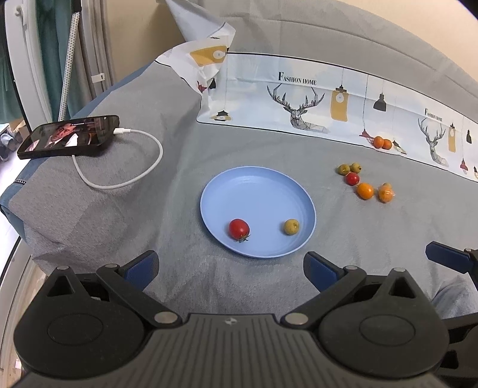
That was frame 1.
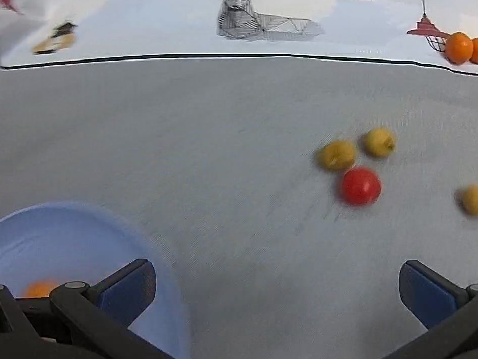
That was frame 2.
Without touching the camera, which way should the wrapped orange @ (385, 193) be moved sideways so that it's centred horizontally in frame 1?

left

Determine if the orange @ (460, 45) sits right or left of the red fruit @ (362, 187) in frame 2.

right

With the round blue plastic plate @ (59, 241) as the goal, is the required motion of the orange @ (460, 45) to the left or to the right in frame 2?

left

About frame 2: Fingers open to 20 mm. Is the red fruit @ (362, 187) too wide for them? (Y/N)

Y

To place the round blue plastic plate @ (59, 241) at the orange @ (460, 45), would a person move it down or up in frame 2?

up

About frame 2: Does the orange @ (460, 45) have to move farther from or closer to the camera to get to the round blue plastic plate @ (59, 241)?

closer

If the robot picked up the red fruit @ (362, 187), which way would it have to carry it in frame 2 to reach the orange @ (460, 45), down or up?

up

